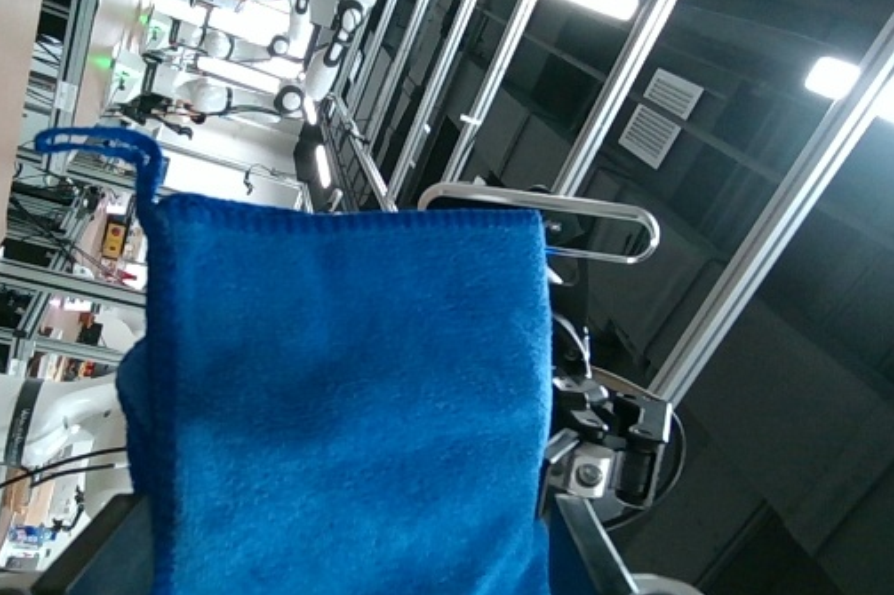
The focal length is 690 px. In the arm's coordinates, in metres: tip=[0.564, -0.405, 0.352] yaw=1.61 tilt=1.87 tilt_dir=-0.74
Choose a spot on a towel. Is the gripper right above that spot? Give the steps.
Towel: at (356, 450)
Spot straight below the gripper: (265, 527)
Gap right in the picture ≈ 0.006 m
Gap up in the picture ≈ -0.020 m, ignoring height (the point only appears above the landing spot because of the viewpoint)
Picture right, in the arm's axes = (cos(yaw), sin(yaw)) = (cos(1.61), sin(1.61)) = (-0.039, 0.999)
Picture up, in the arm's axes = (-sin(yaw), cos(yaw)) = (-0.999, -0.039)
Move = gap right × picture right + gap up × picture up = 0.006 × (-0.039, 0.999) + (-0.020) × (-0.999, -0.039) = (0.020, 0.007) m
New position = tip + move = (0.564, -0.405) + (0.020, 0.007) = (0.584, -0.398) m
Distance to move = √(0.020² + 0.007²) = 0.021 m
Lined up (within 0.02 m)? 0.021 ≥ 0.02, so no
